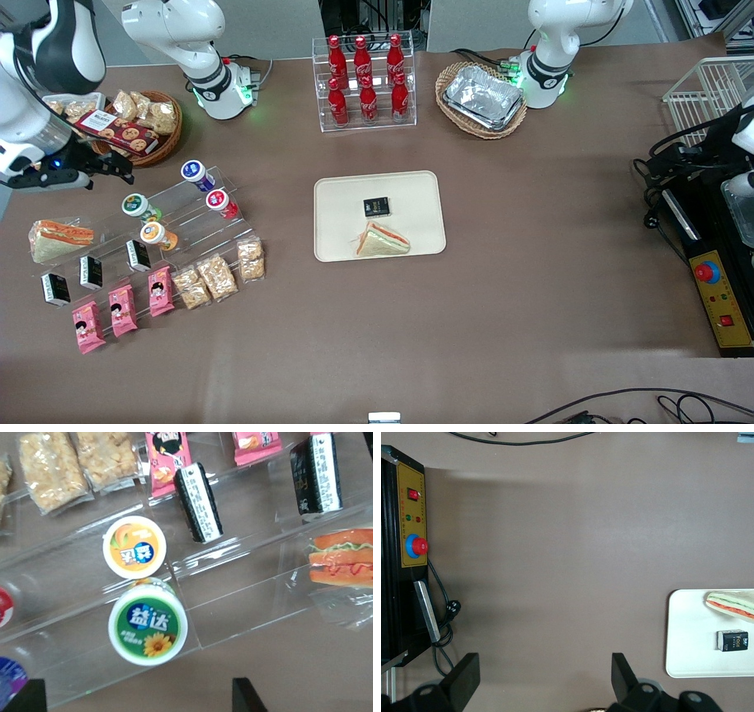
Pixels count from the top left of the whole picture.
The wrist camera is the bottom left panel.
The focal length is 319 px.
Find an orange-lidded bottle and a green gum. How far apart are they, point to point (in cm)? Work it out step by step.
Orange-lidded bottle: pixel (134, 547), depth ≈ 27.5 cm
Green gum: pixel (147, 622), depth ≈ 21.8 cm
Gap in the image plane ≈ 5.8 cm
Depth gap = 27.5 − 21.8 = 5.7 cm
Total distance = √(gap in the image plane² + depth gap²) = √(5.8² + 5.7²) = 8.1 cm
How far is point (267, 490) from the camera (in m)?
0.44
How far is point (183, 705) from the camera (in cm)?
46.8
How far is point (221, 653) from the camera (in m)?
0.46
